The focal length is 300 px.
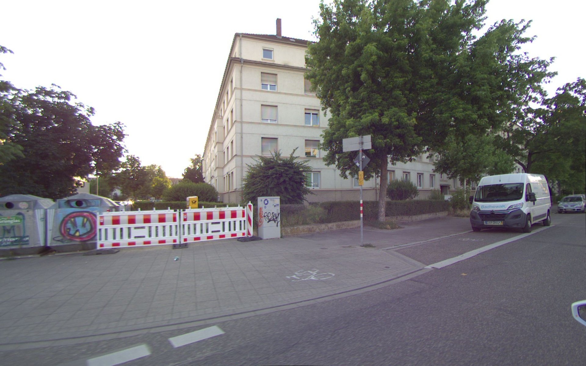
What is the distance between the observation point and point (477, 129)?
486 inches

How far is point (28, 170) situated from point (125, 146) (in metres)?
5.79

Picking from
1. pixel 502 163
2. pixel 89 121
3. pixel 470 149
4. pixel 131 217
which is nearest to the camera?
pixel 131 217

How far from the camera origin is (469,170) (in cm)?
2191

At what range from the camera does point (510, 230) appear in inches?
473

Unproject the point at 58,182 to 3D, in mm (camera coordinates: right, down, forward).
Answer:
(-12647, -160, 16062)

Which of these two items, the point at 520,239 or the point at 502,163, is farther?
the point at 502,163

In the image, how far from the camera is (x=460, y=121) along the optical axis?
1129cm

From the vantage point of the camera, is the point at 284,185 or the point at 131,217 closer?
the point at 131,217

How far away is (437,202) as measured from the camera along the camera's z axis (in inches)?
830

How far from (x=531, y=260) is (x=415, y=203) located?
12.3 metres

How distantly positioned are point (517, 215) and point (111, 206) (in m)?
14.5

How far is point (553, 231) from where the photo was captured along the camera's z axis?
11.2m

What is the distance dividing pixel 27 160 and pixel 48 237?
10.2 metres

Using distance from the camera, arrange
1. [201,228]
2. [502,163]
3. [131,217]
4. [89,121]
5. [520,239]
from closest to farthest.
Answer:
[131,217]
[520,239]
[201,228]
[89,121]
[502,163]

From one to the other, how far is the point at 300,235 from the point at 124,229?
969 cm

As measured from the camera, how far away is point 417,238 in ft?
34.2

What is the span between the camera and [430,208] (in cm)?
2043

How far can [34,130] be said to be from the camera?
15406mm

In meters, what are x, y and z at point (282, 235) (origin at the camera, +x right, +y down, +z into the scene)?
(-0.45, 1.77, 10.86)

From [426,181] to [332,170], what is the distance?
12787 millimetres

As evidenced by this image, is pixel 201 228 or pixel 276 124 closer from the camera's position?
pixel 201 228

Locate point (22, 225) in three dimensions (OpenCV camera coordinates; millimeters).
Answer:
(-7168, 1018, 7907)
